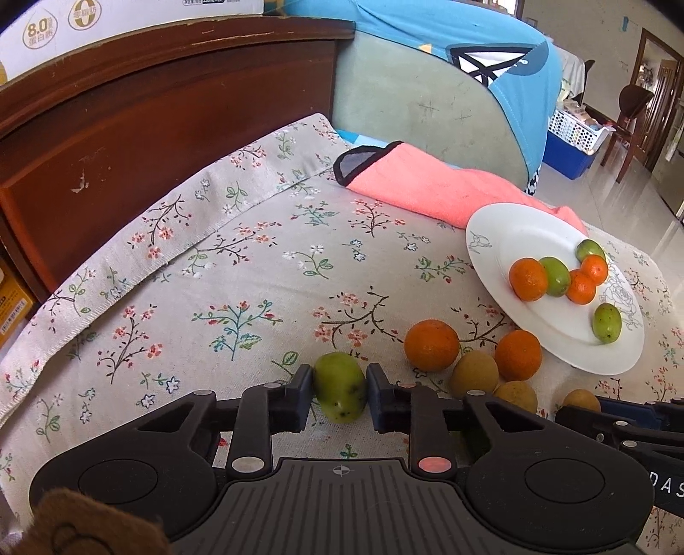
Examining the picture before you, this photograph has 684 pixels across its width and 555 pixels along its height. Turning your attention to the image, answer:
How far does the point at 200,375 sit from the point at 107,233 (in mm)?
148

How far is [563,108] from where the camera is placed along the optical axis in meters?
1.146

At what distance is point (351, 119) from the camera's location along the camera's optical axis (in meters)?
0.443

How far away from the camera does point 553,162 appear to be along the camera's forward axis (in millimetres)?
1368

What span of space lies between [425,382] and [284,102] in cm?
33.8

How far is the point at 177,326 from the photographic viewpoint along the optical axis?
7.31 inches

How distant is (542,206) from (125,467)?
1.353 ft

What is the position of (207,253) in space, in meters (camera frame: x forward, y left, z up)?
(0.233, 0.106, 0.033)

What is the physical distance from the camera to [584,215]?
1081mm

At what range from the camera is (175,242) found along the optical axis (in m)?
0.222

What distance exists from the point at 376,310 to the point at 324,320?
3.5 centimetres

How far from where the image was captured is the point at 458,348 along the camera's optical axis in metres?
0.169

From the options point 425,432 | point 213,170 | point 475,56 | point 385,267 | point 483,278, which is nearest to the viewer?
point 425,432

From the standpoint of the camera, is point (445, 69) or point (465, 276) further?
point (445, 69)

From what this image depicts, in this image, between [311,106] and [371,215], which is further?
[311,106]

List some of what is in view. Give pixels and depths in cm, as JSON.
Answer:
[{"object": "plate", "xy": [505, 239], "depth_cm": 26.3}, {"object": "dark wooden headboard", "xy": [128, 128], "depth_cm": 17.7}, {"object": "green fruit", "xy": [341, 384], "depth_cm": 13.5}, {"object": "blue cloth", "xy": [526, 106], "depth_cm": 30.6}, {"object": "orange", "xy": [432, 345], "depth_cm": 16.5}]

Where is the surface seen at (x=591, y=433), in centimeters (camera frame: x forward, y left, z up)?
(11.9, -13.1, -7.3)

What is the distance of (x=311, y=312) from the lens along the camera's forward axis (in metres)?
0.200
